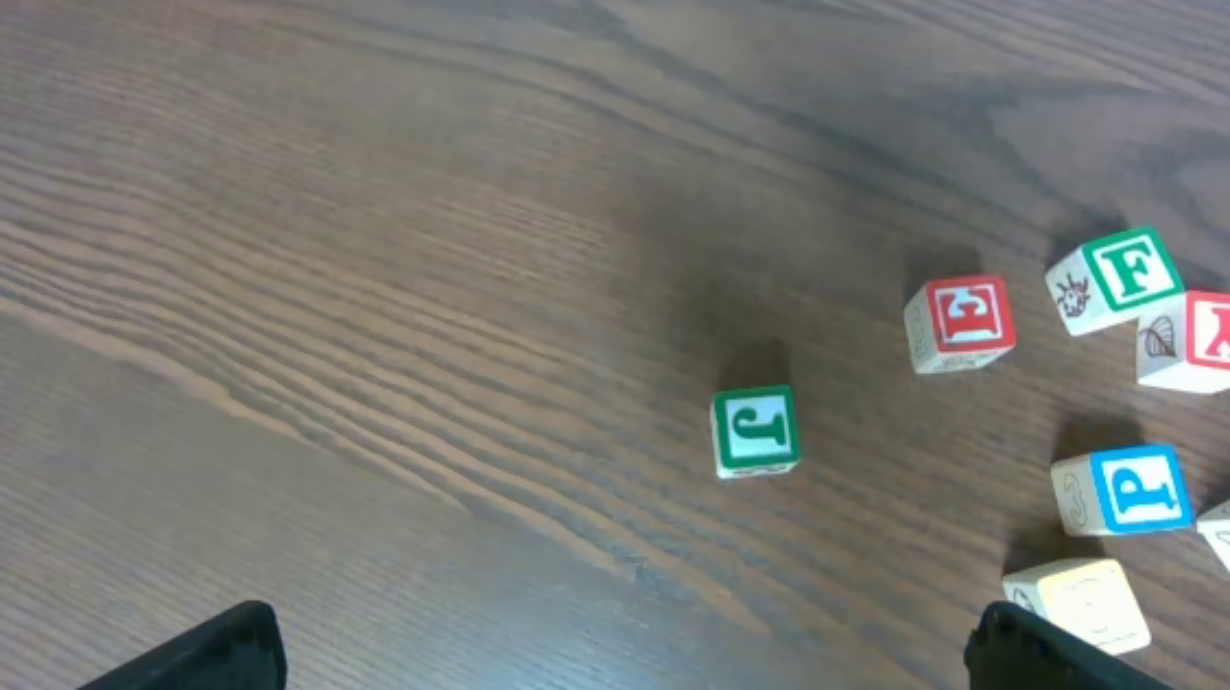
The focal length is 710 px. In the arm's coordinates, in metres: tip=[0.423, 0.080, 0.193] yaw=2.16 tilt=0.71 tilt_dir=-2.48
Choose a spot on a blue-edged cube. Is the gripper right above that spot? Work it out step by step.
Blue-edged cube: pixel (1121, 488)
Where the gripper would land: (647, 600)
Error right in the picture ≈ 0.172 m
Error up in the picture ≈ 0.040 m
Picture right, in the arm's axes = (cos(yaw), sin(yaw)) = (cos(2.16), sin(2.16)) = (-0.556, 0.831)
Picture up, in the arm's axes = (-sin(yaw), cos(yaw)) = (-0.831, -0.556)
Move = error right × picture right + error up × picture up = 0.172 × (-0.556, 0.831) + 0.040 × (-0.831, -0.556) = (-0.129, 0.121) m
Goal = tip + move = (0.423, 0.080) + (-0.129, 0.121) = (0.294, 0.201) m
Length of the move = √((-0.129)² + 0.121²) = 0.177 m
Lined up (within 0.02 m)? 0.177 ≥ 0.02, so no
